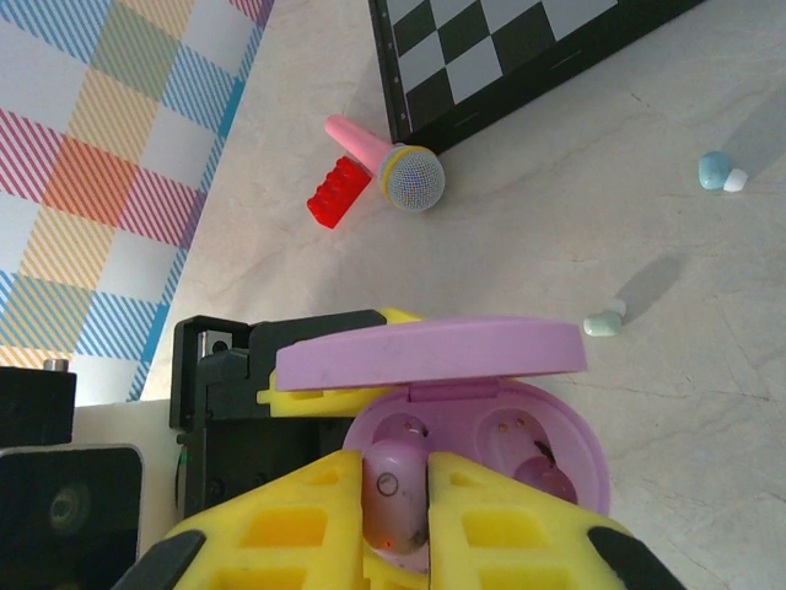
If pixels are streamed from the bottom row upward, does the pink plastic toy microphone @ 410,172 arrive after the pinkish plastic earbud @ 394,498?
yes

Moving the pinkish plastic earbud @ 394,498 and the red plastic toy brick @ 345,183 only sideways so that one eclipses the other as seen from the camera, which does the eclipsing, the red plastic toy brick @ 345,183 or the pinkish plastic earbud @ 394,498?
the pinkish plastic earbud

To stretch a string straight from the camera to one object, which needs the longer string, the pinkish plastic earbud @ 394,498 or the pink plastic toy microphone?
the pink plastic toy microphone

